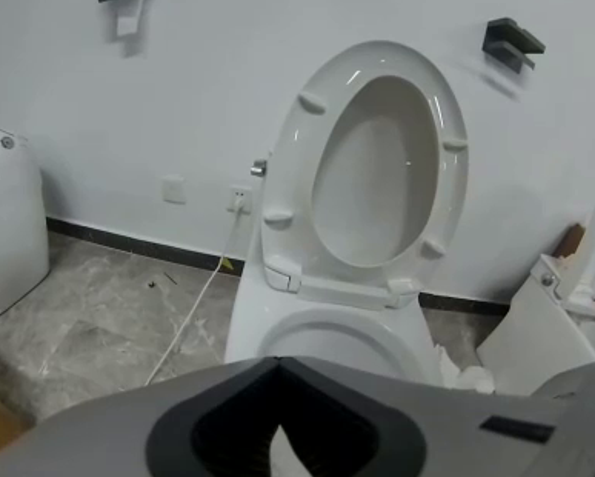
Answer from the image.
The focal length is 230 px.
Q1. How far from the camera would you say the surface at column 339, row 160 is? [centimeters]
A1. 39.4 cm

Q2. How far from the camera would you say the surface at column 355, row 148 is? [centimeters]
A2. 38.8 cm

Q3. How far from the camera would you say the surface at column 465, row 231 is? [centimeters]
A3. 81.3 cm

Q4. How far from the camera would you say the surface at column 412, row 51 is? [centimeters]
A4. 30.0 cm

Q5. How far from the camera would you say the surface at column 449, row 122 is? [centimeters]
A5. 33.4 cm

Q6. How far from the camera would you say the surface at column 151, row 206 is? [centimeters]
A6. 78.0 cm

